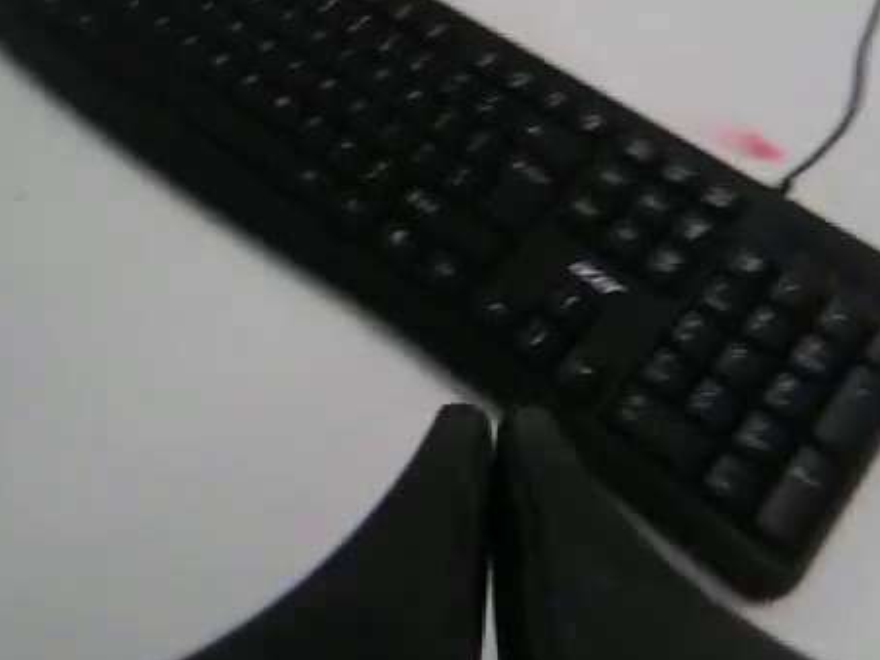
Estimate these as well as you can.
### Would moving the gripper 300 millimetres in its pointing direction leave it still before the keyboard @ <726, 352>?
Nope.

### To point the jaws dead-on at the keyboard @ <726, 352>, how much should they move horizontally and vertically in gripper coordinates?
9.0 centimetres right, then 8.0 centimetres down.

